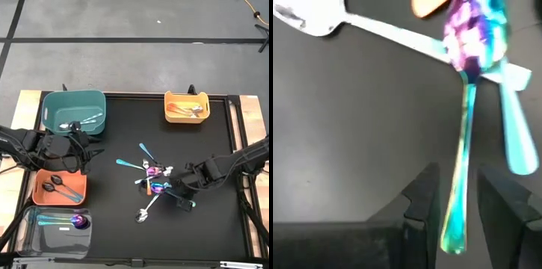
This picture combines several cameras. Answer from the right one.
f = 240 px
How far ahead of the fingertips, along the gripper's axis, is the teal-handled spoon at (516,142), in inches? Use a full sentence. The gripper's remaining advance to be level with the teal-handled spoon at (516,142) is 2.2 inches.
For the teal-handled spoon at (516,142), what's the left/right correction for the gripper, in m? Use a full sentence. The lateral offset of the teal-handled spoon at (516,142) from the gripper fingertips is 0.043 meters right.
